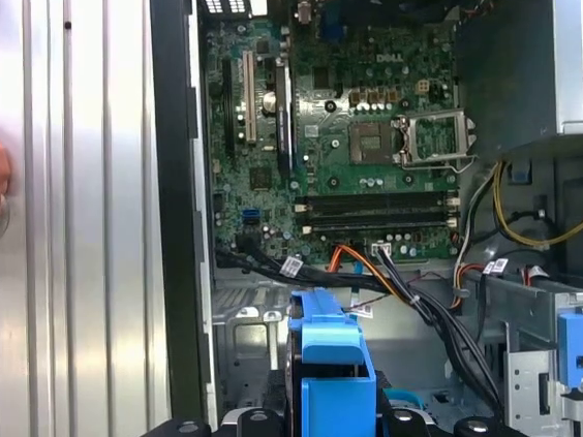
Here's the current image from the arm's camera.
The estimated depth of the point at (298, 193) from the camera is 16.2 in.
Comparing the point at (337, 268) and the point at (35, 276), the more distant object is the point at (35, 276).
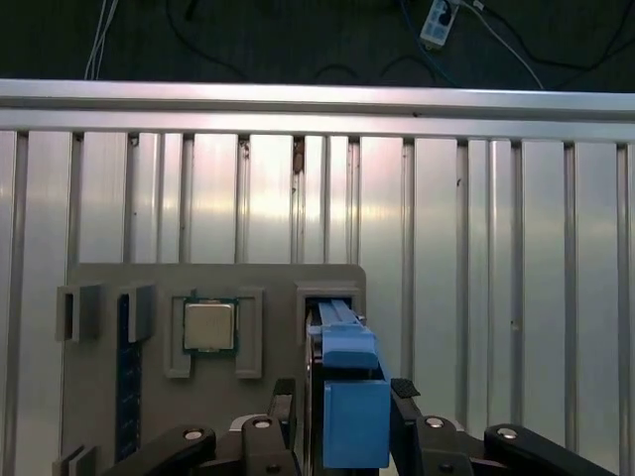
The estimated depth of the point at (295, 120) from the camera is 11.3 in.
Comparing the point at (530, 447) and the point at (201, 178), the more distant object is the point at (201, 178).
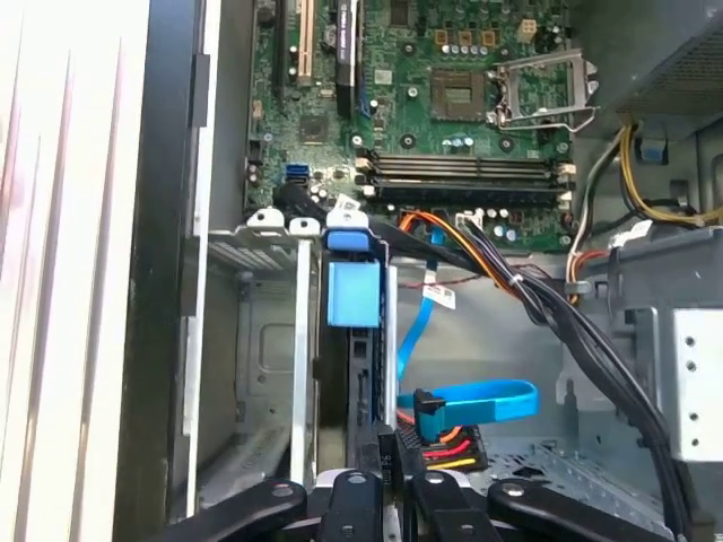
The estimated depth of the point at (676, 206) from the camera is 13.8 in.
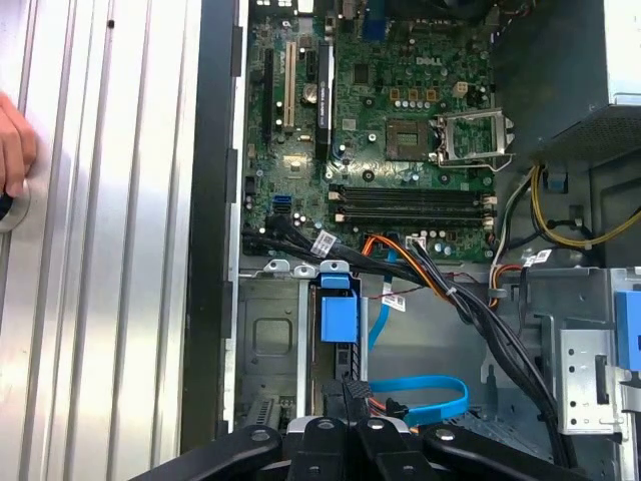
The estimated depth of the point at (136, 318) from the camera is 15.3 in.
